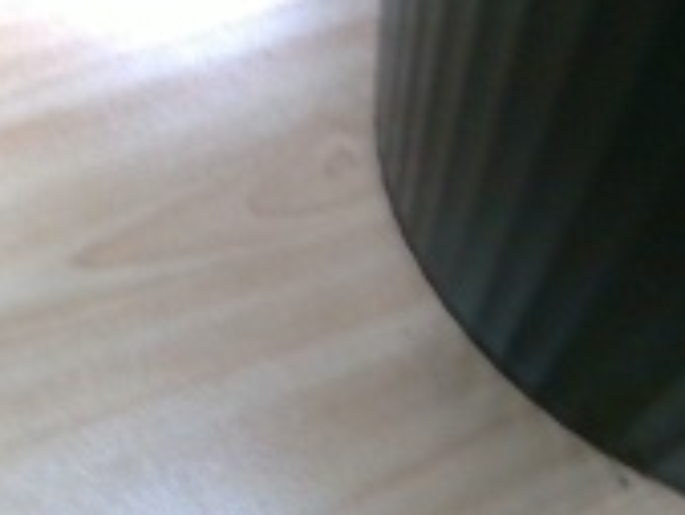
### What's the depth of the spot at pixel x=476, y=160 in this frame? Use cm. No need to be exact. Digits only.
15

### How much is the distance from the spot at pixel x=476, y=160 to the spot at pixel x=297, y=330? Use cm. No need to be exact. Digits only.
5

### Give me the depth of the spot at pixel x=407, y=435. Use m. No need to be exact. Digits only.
0.17

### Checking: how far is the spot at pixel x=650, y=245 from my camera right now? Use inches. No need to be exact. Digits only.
5

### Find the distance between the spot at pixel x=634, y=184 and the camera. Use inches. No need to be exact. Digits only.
5

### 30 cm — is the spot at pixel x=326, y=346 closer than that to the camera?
yes

